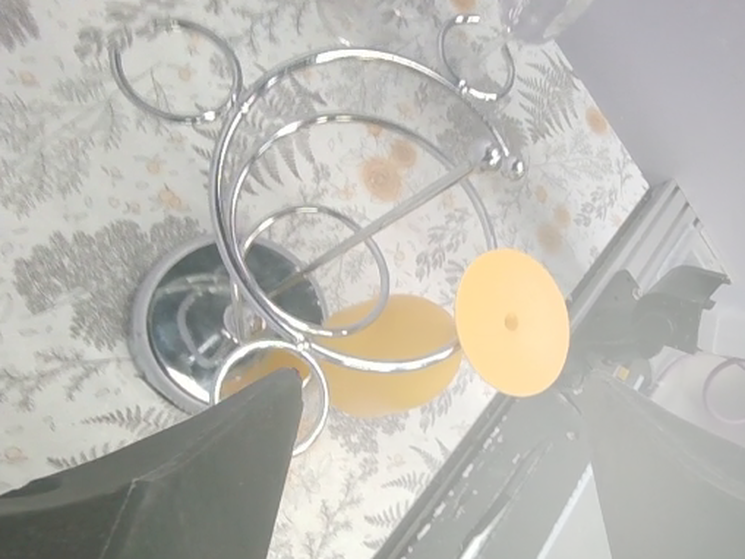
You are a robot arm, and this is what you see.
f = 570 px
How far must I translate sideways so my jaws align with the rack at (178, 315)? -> left by 19.3 cm
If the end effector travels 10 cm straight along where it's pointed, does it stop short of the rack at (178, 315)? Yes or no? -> yes
